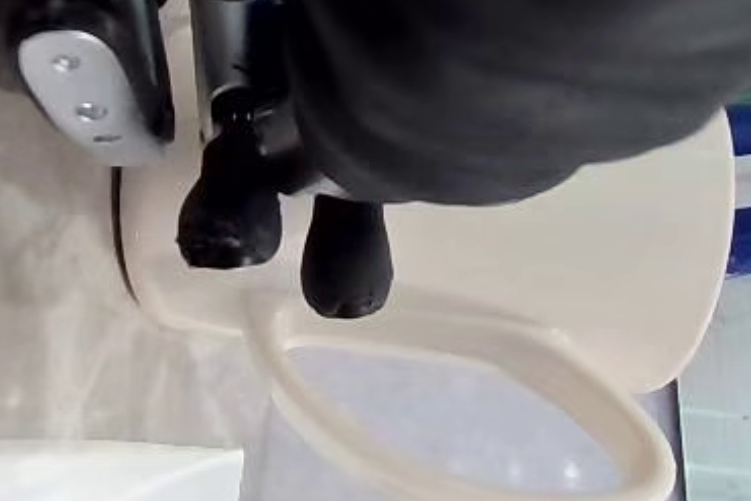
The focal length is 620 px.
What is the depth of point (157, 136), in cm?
10.8
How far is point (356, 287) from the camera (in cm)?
11.2
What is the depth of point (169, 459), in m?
0.190
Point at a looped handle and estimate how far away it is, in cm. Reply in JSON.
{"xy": [528, 353], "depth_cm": 14.3}
